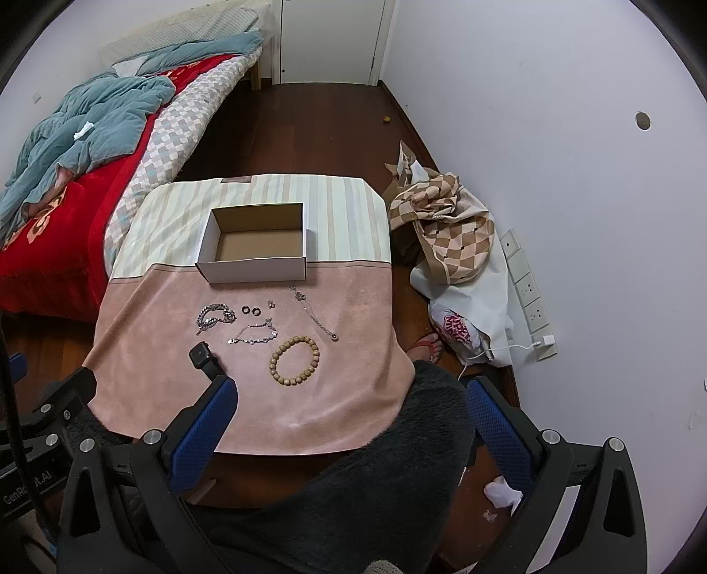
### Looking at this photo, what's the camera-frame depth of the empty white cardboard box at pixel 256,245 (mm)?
~483 mm

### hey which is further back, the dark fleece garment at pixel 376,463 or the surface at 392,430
The surface at 392,430

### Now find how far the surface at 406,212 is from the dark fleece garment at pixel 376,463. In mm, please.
~712 mm

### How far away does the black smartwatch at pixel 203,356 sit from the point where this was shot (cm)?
~33.8 cm

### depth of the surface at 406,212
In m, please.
~0.806 m

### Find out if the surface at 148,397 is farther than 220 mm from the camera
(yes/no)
Yes

